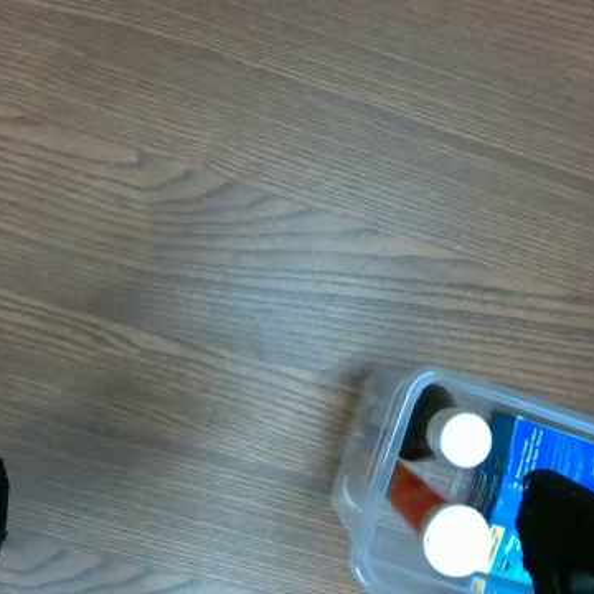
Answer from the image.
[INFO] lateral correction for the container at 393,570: Right.
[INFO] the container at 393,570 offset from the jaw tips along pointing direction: 17 centimetres.
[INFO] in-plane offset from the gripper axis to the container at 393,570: Right 9 centimetres, then down 24 centimetres.
